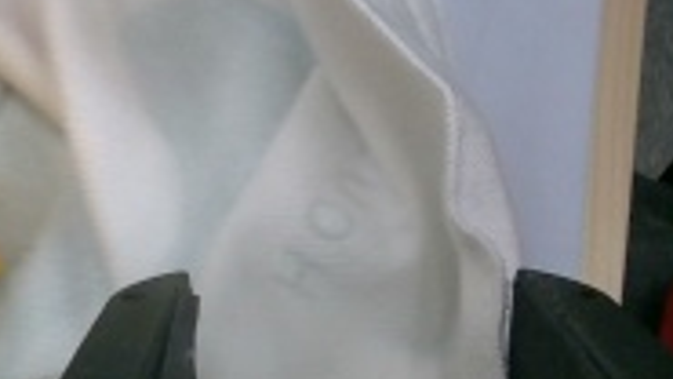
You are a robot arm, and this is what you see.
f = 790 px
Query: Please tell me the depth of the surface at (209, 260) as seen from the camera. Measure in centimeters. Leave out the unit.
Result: 13.8
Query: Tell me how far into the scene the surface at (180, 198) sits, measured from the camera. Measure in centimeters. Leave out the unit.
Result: 14.3
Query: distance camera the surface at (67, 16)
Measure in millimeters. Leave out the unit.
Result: 157
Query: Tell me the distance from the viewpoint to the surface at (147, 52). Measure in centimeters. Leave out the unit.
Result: 16.1
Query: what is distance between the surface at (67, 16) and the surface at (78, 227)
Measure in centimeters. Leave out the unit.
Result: 4.2
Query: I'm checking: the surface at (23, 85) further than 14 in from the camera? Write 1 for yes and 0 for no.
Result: 0
